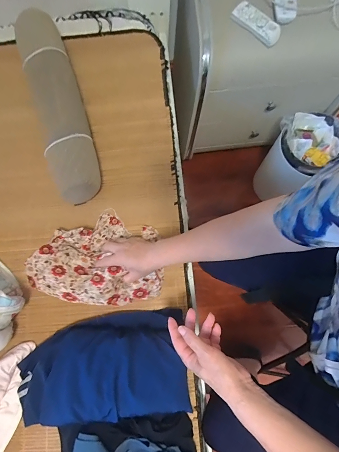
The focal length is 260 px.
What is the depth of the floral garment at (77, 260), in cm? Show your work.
Endpoints: (25, 271), (162, 272)
Actual span ≈ 30.2 cm
Span in pixels = √((162 - 25)² + (272 - 271)²) = 137 px
Distance = focal length × actual span / span in pixels = 260 × 30.2 / 137 = 57.3 cm
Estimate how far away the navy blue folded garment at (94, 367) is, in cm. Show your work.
Endpoints: (18, 389), (187, 373)
Actual span ≈ 34.4 cm
Span in pixels = √((187 - 18)² + (389 - 373)²) = 170 px
Distance = focal length × actual span / span in pixels = 260 × 34.4 / 170 = 52.6 cm
